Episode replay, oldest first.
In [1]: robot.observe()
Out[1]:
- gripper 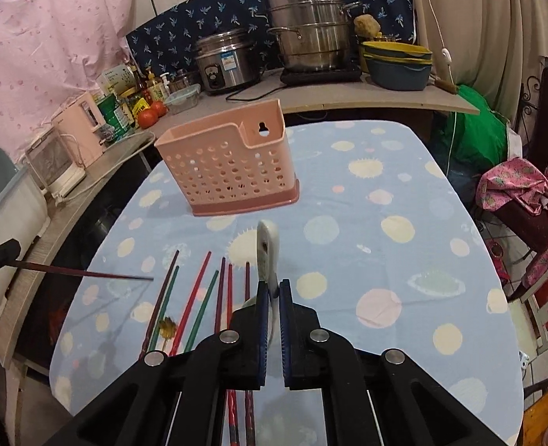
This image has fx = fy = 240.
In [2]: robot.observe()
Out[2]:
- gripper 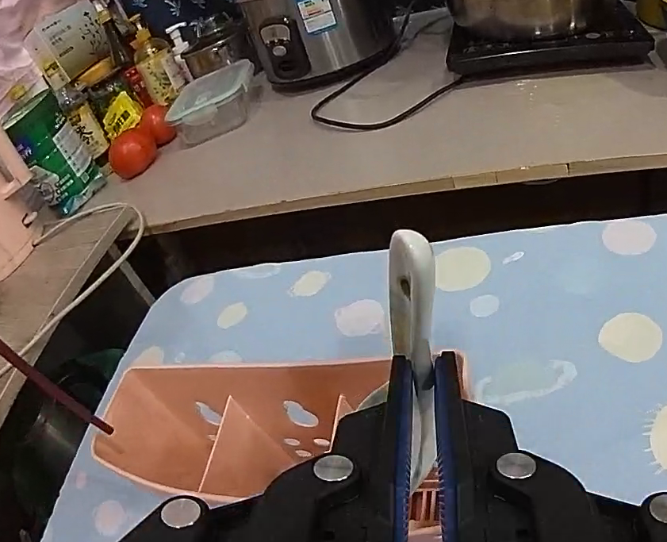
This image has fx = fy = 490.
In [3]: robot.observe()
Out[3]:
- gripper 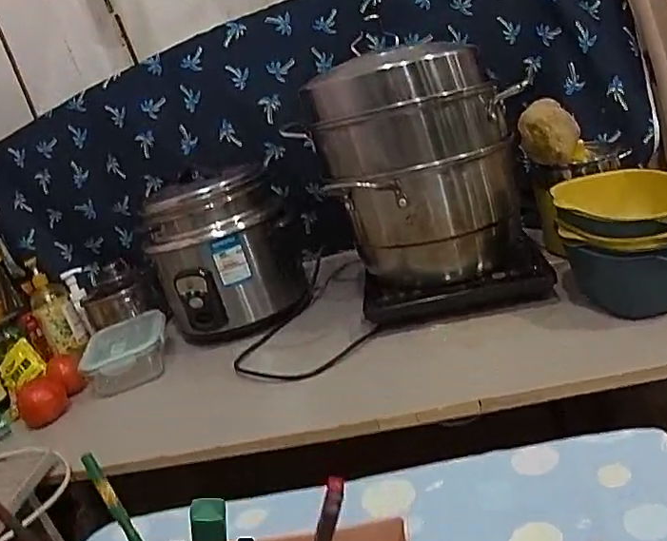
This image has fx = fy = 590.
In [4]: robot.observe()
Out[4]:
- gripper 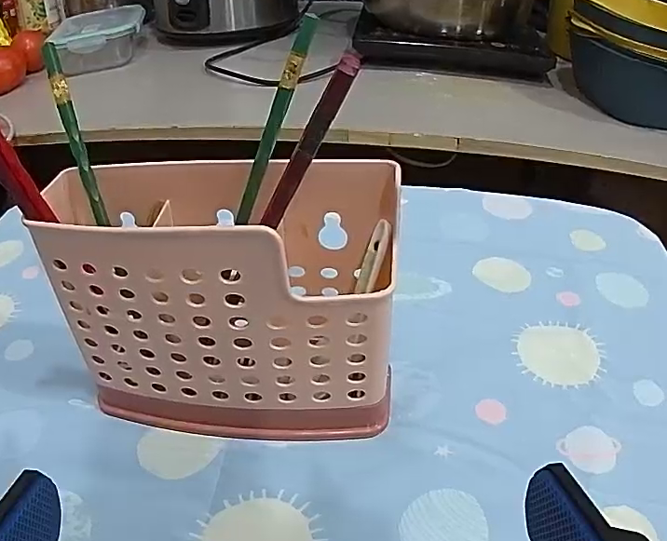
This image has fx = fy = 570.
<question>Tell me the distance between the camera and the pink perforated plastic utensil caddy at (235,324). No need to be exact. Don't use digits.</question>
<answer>Twenty-eight centimetres.</answer>
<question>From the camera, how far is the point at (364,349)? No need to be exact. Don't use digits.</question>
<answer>Twenty-nine centimetres.</answer>
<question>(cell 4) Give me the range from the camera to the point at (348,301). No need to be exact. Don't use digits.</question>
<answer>Twenty-seven centimetres.</answer>
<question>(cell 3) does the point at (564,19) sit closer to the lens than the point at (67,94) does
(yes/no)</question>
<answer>Yes.</answer>
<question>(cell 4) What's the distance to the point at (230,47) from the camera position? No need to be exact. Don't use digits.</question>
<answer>Eighty-six centimetres.</answer>
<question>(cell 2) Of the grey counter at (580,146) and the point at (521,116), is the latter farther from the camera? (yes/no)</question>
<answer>Yes.</answer>
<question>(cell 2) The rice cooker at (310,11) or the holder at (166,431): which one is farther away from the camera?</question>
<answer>The rice cooker.</answer>
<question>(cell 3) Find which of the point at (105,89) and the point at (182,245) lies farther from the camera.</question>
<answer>The point at (105,89).</answer>
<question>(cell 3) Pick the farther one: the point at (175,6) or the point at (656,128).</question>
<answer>The point at (175,6).</answer>
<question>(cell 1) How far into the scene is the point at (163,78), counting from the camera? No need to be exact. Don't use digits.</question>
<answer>One hundred one centimetres.</answer>
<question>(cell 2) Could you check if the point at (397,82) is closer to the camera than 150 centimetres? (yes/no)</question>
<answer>Yes.</answer>
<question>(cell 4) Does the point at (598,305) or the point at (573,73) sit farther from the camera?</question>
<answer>The point at (573,73).</answer>
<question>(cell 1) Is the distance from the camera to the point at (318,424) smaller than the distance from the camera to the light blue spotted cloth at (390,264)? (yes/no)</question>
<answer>Yes.</answer>
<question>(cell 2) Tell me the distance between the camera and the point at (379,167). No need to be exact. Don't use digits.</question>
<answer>Fifty-three centimetres.</answer>
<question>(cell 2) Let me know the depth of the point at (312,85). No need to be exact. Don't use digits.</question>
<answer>Seventy-eight centimetres.</answer>
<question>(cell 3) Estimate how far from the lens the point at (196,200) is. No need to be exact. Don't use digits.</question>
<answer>Ninety-two centimetres.</answer>
